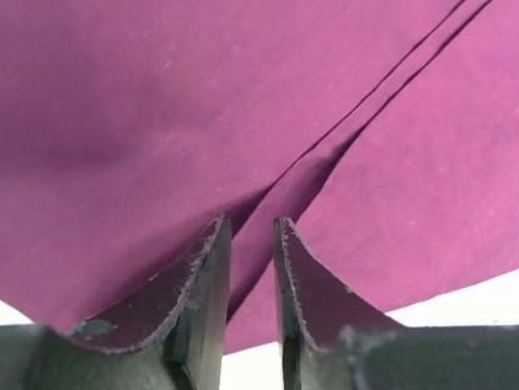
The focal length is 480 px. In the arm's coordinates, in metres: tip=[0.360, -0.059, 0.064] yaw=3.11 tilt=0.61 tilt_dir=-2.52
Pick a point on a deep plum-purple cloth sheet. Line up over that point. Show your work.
Deep plum-purple cloth sheet: at (388, 46)
Where the gripper would land: (194, 152)
Offset right in the picture ~ 0.094 m
Offset up in the picture ~ 0.029 m
Picture right, in the arm's axes = (cos(yaw), sin(yaw)) = (cos(3.11), sin(3.11)) = (-1.000, 0.032)
Picture up, in the arm's axes = (-sin(yaw), cos(yaw)) = (-0.032, -1.000)
Move = offset right * picture right + offset up * picture up = 0.094 * (-1.000, 0.032) + 0.029 * (-0.032, -1.000) = (-0.095, -0.026) m
New position = tip + move = (0.360, -0.059) + (-0.095, -0.026) = (0.265, -0.085) m
Length of the move = sqrt((-0.095)**2 + (-0.026)**2) = 0.098 m
Lined up already (within 0.02 m)? 0.098 >= 0.02, so no
